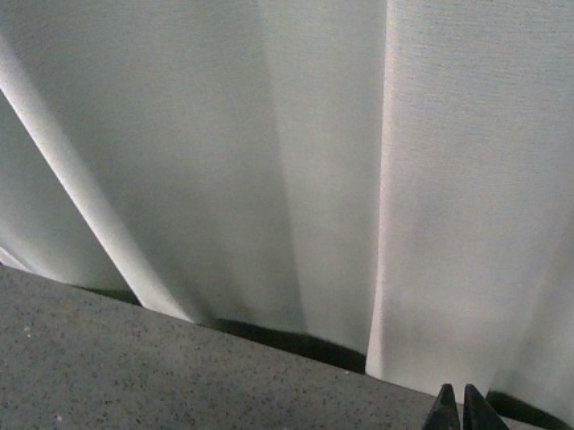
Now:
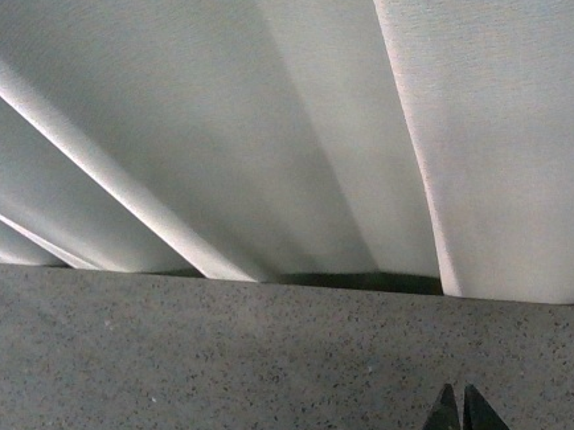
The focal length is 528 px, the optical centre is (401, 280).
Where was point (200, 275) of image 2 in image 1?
[137, 303]
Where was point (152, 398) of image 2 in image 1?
[58, 417]
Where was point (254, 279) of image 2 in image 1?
[190, 319]
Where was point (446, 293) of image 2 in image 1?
[368, 372]
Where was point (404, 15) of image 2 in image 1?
[403, 169]
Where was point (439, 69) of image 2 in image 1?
[418, 211]
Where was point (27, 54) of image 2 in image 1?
[59, 91]
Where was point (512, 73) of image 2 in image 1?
[473, 229]
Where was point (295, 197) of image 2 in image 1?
[253, 257]
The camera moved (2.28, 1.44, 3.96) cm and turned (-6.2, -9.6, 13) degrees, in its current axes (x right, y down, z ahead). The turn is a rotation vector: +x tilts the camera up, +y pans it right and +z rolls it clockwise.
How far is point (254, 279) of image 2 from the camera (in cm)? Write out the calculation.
Same point in image 1: (190, 319)
Lens distortion: small
Without the rotation = (190, 319) rotated by (6.2, 9.6, -13) degrees = (294, 296)
Disparity in x = 294 - 254 = 40 px
Pixels from centre = 294 - 401 = -107 px
Depth = (focal length × move right - pixels from centre × move ahead) / disparity = (528 × 2.28 - (-107) × 3.96) / 40 = (1203.84 - (-423.72)) / 40 = 1627.56 / 40 = 40.7 cm
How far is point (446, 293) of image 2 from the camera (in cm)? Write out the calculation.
Same point in image 1: (368, 372)
Lens distortion: small
Without the rotation = (368, 372) rotated by (6.2, 9.6, -13) degrees = (471, 310)
Disparity in x = 471 - 446 = 25 px
Pixels from centre = 471 - 401 = 70 px
Depth = (focal length × move right - pixels from centre × move ahead) / disparity = (528 × 2.28 - 70 × 3.96) / 25 = (1203.84 - 277.2) / 25 = 926.64 / 25 = 37.1 cm
